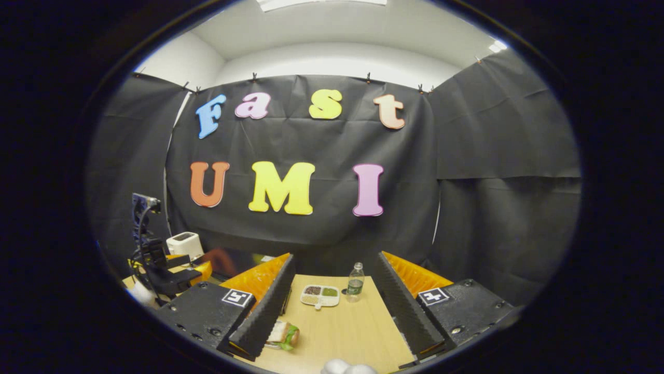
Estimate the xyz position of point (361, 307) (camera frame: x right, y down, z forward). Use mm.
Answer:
(123, 567, 537)

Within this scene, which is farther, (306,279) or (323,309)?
(306,279)

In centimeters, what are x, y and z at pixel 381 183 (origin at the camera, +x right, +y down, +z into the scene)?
(25.2, -4.6, 85.0)

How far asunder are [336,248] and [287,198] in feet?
1.32

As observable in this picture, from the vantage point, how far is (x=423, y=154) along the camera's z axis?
34.34 inches

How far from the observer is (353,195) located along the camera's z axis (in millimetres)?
849

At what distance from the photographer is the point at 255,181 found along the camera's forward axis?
2.683 ft

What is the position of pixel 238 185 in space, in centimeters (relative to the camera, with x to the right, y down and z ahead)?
(-52.1, -3.2, 80.5)

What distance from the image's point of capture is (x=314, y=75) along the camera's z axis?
0.84 m

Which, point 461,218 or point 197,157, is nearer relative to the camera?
point 461,218

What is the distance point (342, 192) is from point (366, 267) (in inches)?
20.25

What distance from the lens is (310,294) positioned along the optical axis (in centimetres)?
62.0

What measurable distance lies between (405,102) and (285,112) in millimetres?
779

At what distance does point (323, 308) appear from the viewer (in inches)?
20.58

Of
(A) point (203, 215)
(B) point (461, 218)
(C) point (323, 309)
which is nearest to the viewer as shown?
(C) point (323, 309)

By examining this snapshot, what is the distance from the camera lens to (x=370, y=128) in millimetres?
860

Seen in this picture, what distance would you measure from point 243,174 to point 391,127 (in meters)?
0.90

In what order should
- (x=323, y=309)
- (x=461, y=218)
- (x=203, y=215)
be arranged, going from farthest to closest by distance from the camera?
(x=203, y=215) → (x=461, y=218) → (x=323, y=309)

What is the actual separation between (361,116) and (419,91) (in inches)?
23.23

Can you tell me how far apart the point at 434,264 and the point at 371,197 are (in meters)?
0.64

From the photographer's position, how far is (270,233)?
81.5 centimetres

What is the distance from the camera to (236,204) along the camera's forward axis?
80.0 cm
